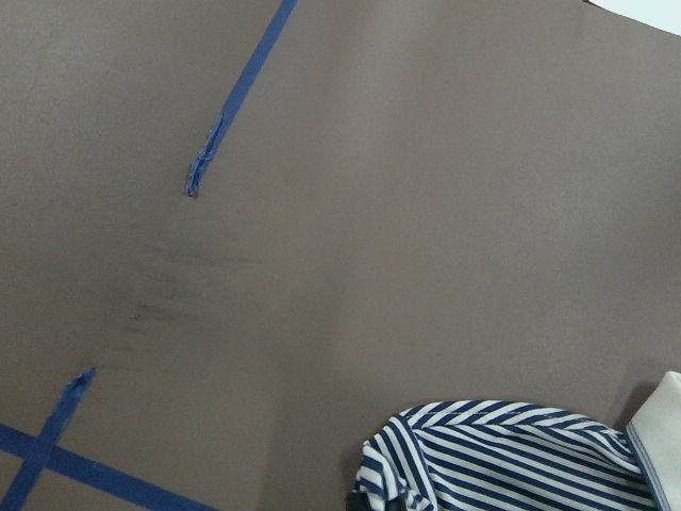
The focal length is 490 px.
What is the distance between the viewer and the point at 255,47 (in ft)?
1.070

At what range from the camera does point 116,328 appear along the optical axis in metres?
0.251

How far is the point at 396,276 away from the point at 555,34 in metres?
0.226

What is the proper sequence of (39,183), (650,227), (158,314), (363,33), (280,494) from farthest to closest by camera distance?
(363,33), (650,227), (39,183), (158,314), (280,494)

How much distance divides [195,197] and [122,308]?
7.2 cm

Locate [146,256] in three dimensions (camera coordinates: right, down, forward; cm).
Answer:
(-10.5, -0.1, 26.7)

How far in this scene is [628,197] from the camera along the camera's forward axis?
309mm

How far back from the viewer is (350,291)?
27.0cm

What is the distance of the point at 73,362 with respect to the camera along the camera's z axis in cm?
24.3

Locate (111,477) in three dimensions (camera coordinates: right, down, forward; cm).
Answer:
(-10.5, 10.0, 22.6)

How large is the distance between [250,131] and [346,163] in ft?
0.202

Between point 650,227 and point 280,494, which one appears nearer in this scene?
point 280,494

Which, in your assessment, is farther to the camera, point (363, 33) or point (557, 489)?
point (363, 33)

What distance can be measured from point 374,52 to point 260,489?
0.273 m

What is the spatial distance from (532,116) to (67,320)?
0.303m

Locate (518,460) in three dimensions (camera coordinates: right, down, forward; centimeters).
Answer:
(8.7, 9.9, 24.3)

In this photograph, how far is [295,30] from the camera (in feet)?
1.097

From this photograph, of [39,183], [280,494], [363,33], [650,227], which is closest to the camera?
[280,494]

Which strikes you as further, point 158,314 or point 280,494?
point 158,314

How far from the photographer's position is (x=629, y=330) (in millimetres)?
276

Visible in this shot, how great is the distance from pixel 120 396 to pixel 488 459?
182mm

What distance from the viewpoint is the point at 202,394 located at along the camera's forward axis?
243 millimetres

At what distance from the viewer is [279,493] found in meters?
0.230
